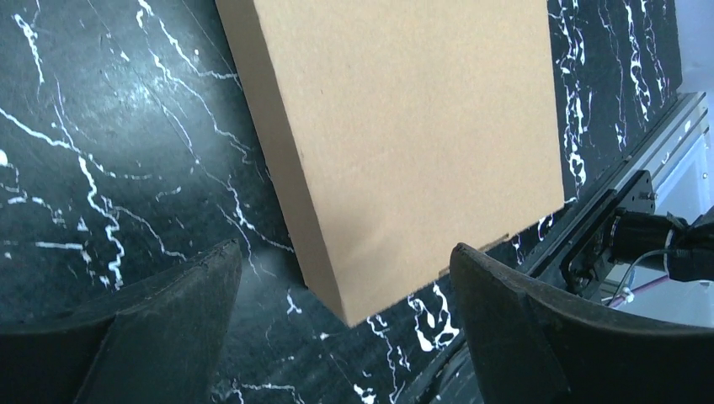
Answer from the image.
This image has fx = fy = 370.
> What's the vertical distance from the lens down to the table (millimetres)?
211mm
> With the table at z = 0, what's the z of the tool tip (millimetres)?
85mm
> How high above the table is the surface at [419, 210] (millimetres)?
65mm
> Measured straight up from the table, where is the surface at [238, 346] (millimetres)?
0mm
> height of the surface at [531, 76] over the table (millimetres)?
69mm
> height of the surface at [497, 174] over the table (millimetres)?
68mm
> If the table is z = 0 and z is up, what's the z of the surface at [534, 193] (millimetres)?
69mm
